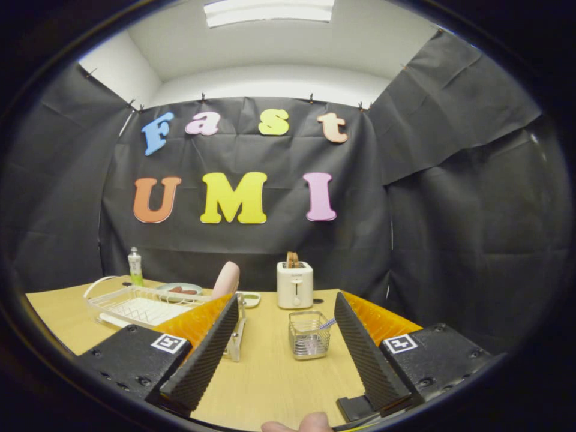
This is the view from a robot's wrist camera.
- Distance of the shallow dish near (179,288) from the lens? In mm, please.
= 667
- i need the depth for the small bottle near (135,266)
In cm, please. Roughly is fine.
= 57
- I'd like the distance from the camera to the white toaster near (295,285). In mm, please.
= 587
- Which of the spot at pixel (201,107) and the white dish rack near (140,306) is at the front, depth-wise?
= white dish rack near (140,306)
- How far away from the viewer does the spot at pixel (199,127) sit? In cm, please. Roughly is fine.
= 99
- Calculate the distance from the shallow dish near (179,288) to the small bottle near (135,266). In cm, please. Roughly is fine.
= 22
